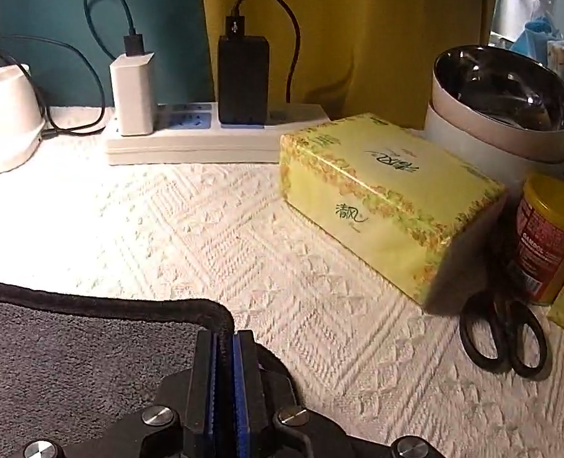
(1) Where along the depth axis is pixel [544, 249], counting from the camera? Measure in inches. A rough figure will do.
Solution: About 7 in.
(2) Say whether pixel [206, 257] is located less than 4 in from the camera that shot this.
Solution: No.
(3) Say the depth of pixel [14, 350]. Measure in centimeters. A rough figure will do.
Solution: It's about 13 cm away.
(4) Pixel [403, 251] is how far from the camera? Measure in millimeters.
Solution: Estimated at 187 mm.
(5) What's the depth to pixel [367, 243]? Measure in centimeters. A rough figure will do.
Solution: 21 cm, roughly.
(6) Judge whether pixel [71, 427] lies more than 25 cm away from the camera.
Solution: No.
